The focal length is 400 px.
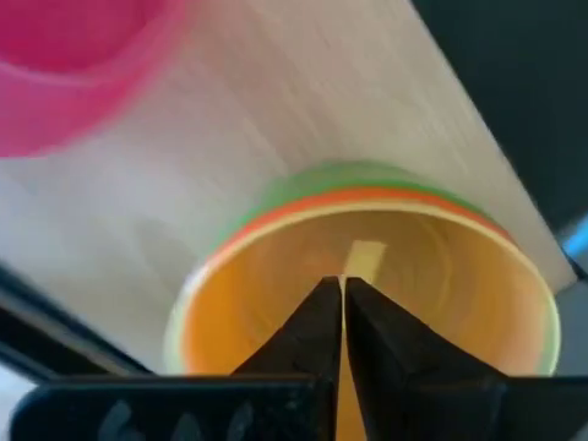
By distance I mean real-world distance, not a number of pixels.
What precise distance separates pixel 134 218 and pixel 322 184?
0.08 metres

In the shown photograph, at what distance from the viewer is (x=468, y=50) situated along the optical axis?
0.16 metres

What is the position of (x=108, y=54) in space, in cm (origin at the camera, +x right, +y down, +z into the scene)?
(-6.5, -5.8, 14.0)

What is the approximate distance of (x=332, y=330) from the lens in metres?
0.07

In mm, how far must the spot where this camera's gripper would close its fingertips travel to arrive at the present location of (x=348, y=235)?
56

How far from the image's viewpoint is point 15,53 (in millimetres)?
142

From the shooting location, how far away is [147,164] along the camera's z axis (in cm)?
16.0

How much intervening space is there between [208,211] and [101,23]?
0.08 meters

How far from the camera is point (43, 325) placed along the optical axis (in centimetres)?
25.7

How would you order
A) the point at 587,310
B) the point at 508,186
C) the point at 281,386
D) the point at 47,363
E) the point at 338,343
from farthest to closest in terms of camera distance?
1. the point at 47,363
2. the point at 587,310
3. the point at 508,186
4. the point at 338,343
5. the point at 281,386

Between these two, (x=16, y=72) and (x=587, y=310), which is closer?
(x=16, y=72)

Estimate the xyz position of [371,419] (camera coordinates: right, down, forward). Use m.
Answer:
(0.015, 0.039, 0.077)

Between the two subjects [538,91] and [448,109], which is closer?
[448,109]

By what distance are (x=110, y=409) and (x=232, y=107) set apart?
0.414ft

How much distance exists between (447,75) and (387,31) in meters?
0.03

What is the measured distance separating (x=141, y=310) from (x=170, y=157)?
0.273 ft

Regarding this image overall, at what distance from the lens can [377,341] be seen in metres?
0.07

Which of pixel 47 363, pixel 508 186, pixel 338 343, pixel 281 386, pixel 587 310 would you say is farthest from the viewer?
pixel 47 363

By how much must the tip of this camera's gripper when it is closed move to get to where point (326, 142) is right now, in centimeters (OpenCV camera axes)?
(-0.1, -5.0, 4.3)

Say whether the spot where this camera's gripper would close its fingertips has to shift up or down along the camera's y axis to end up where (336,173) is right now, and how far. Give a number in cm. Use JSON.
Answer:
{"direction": "up", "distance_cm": 3.9}

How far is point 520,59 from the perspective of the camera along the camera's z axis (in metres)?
0.17

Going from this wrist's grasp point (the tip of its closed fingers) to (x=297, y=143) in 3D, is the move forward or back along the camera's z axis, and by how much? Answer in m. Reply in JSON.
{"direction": "forward", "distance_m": 0.043}

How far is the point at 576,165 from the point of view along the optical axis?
0.19 meters

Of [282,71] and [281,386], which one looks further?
[282,71]

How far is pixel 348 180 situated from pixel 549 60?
0.336 ft

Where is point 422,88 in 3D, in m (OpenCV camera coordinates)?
(0.046, -0.047, 0.141)

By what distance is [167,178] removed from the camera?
0.16m
